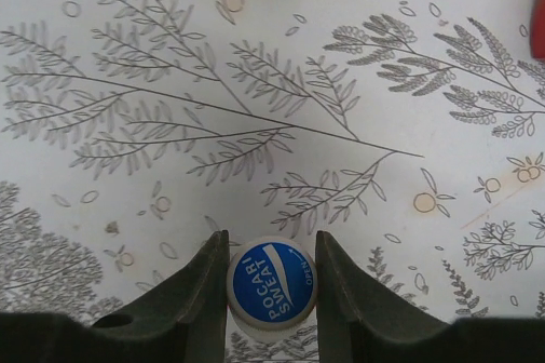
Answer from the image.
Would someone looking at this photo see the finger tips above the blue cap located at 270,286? yes
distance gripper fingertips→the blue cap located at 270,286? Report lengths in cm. 3.2
